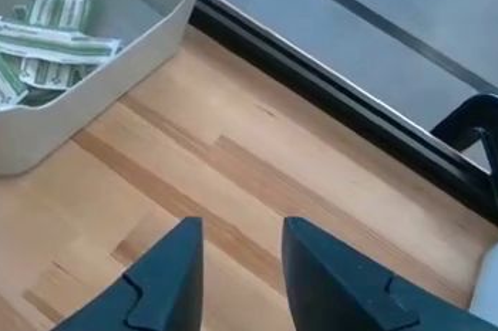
camera view, up or down, to get the fingers pointed at the green strips at column 12, row 46

Up.

What distance along the pointing axis separates the jaws from the green strips at column 12, row 46 (cm)?

About 20.9 cm.

Determine the left-right offset of the green strips at column 12, row 46 from the fingertips. Use cm.

13.8 cm left.

